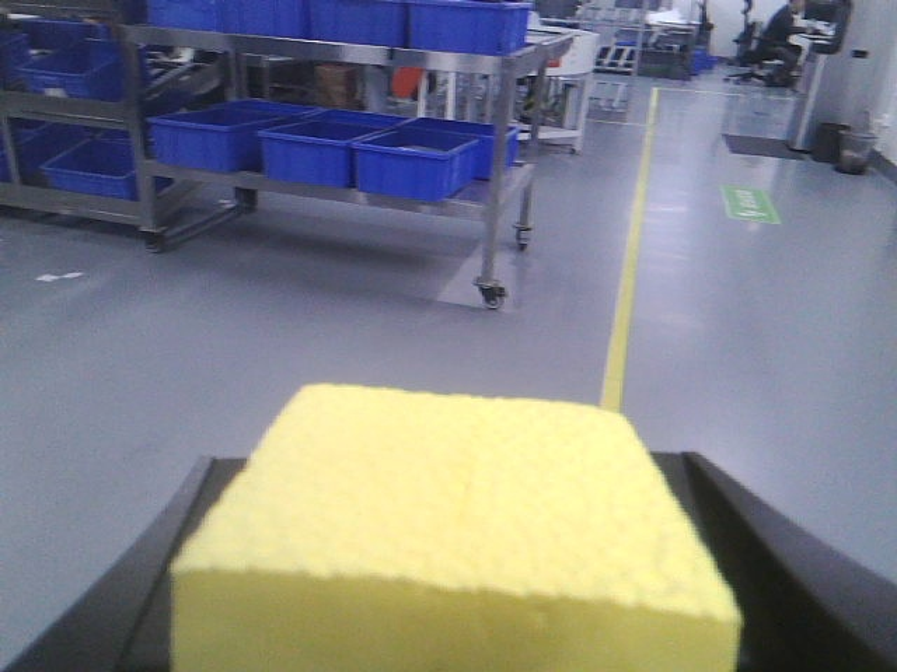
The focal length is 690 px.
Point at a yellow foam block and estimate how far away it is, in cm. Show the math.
Pixel: (463, 518)
Edges: (199, 527), (694, 527)
Span in pixels = 694 − 199 = 495 px
Real span ≈ 5.9 cm
Distance from the camera = focal length × real span / span in pixels = 690 × 5.9 / 495 = 8.2 cm
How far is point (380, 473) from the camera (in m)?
0.090
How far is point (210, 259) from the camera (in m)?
2.814
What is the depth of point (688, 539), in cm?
8.3
